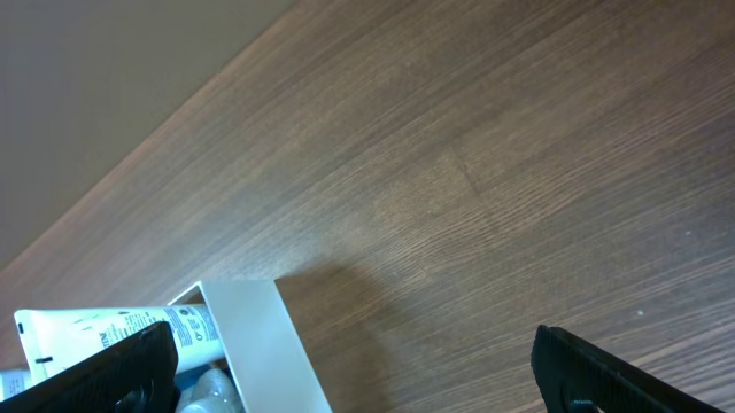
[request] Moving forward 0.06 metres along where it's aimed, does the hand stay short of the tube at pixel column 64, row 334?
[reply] yes
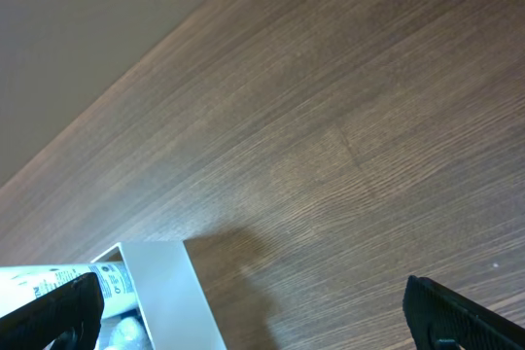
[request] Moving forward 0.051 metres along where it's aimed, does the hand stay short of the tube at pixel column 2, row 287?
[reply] yes
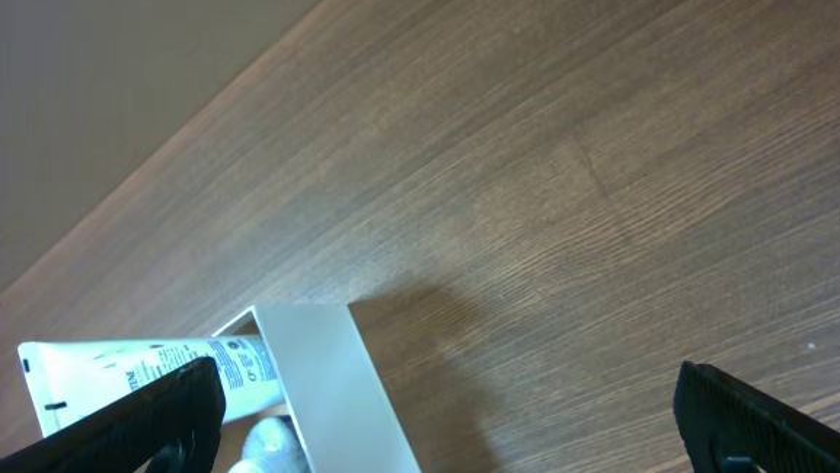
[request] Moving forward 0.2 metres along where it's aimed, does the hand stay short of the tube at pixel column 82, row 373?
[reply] no
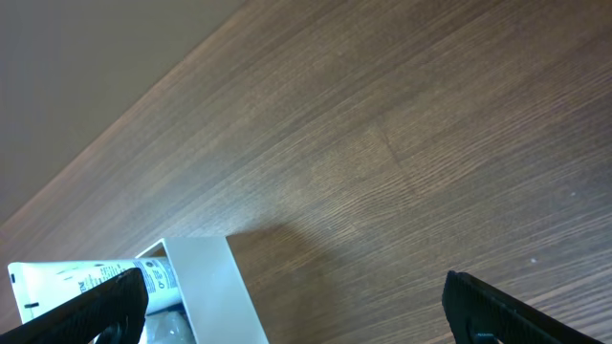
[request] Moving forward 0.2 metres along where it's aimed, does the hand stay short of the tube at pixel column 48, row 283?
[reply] no
